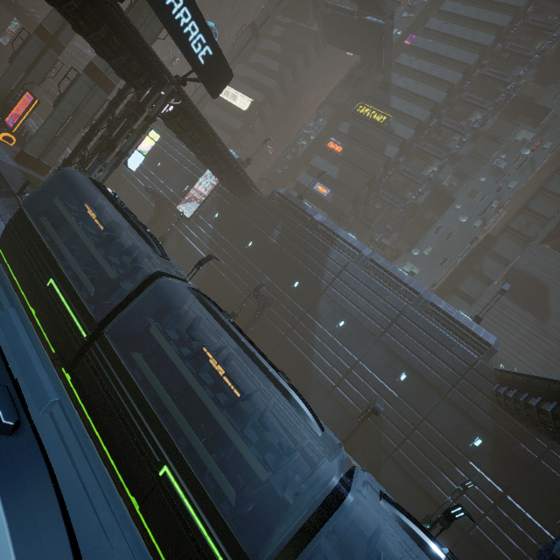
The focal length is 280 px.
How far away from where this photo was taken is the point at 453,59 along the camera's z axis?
36.1 metres

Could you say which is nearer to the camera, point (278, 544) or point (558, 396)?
point (278, 544)

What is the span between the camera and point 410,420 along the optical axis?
20.8 m

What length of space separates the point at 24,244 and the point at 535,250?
42.2 m

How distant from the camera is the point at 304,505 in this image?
7062 millimetres

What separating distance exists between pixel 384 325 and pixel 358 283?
4077 mm

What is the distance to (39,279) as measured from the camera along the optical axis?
36.3ft

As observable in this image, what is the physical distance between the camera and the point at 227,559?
6.59m

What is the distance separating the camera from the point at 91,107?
23797mm

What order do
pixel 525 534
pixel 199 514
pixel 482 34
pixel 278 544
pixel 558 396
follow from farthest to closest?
pixel 482 34, pixel 525 534, pixel 558 396, pixel 199 514, pixel 278 544

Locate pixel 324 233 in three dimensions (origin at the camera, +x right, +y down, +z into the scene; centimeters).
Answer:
(422, -447, 2673)

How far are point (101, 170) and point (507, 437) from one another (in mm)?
33084

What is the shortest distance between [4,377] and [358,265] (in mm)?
24343

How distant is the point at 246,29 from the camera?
39562mm

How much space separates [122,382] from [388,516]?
62.6 feet

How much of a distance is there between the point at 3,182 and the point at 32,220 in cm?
1105

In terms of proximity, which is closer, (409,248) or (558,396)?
(558,396)

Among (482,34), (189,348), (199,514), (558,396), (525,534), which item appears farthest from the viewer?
(482,34)

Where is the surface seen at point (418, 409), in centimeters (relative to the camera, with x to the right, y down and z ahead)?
(1040, 968, 2100)

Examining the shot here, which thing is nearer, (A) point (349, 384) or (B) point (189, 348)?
(B) point (189, 348)

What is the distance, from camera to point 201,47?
15.6 meters

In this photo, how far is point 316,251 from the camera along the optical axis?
26.1 m

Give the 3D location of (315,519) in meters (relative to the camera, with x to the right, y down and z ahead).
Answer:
(0.93, 6.25, 7.32)
